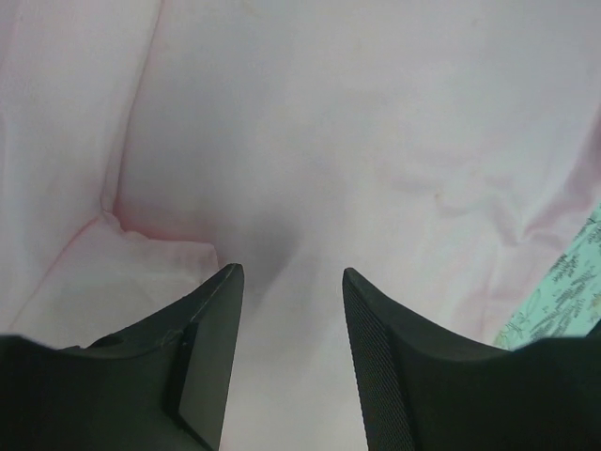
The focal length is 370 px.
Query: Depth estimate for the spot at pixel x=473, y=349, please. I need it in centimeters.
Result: 7.1
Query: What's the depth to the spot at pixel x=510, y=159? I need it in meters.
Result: 0.198
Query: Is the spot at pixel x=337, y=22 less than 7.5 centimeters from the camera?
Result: nope
